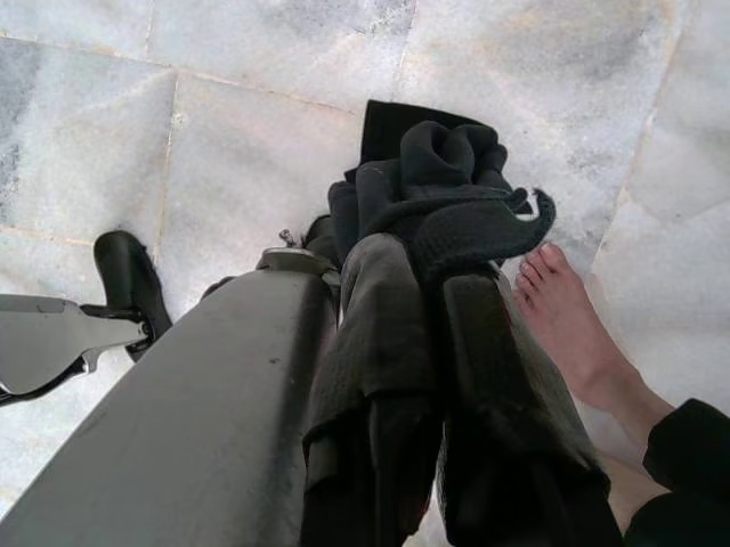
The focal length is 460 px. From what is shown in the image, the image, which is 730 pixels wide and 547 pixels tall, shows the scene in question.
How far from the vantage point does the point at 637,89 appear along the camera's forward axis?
22.99 inches

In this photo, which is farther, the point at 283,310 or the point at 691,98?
the point at 691,98

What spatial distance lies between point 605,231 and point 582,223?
0.03m

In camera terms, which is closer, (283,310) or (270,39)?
(283,310)

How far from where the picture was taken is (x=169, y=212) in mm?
622

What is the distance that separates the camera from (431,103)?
59.4cm

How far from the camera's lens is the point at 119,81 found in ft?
1.95

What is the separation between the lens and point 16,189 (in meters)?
0.62

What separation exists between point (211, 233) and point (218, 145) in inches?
4.58

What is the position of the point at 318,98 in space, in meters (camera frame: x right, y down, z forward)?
(-0.060, -0.218, 0.594)

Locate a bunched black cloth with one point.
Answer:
(439, 188)

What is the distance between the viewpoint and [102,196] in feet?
2.04

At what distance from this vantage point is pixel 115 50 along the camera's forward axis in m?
0.59

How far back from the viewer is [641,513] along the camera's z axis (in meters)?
0.39

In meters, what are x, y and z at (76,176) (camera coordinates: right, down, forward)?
(-0.385, -0.124, 0.617)

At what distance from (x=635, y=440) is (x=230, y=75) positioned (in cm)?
63.8

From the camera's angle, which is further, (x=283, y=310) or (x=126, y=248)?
(x=126, y=248)

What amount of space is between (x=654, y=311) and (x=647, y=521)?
1.132ft
